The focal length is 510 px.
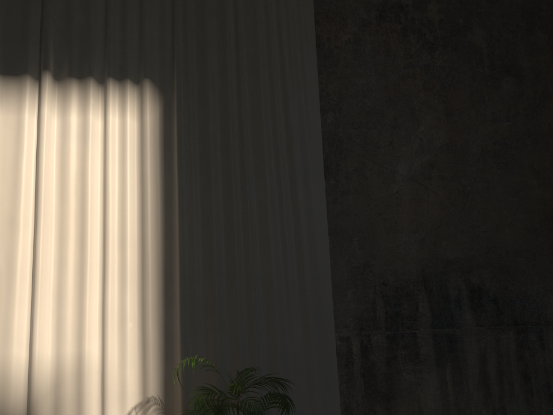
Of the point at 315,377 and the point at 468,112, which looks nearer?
the point at 315,377

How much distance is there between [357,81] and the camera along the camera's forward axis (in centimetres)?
632

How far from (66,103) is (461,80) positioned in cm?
466

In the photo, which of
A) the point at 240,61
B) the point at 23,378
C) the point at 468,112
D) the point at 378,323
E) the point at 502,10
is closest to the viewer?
the point at 23,378

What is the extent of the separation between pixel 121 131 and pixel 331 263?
2.67m

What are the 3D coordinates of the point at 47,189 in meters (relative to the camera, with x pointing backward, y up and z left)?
(-5.18, 0.18, 2.31)

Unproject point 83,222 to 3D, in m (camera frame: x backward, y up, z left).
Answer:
(-5.15, -0.15, 1.96)

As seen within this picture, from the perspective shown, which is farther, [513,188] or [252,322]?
[513,188]

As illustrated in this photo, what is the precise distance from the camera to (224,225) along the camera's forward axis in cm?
537

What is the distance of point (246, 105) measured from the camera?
5851 mm

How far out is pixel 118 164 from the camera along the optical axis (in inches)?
213

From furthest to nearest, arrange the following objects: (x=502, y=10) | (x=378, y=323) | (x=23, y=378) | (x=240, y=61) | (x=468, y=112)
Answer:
(x=502, y=10), (x=468, y=112), (x=240, y=61), (x=378, y=323), (x=23, y=378)

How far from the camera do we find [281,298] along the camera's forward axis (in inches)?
206

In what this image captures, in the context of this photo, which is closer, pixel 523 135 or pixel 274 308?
pixel 274 308

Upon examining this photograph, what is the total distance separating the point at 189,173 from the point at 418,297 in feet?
9.44

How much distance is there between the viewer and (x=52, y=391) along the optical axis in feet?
15.3

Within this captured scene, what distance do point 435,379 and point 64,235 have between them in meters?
4.22

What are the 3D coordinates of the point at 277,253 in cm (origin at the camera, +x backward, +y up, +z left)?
(-536, -49, -1)

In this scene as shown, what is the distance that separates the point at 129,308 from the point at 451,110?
447cm

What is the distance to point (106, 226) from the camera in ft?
16.9

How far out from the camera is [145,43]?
5.82 metres

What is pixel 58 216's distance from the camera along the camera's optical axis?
17.0ft

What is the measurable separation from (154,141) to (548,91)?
16.4 ft
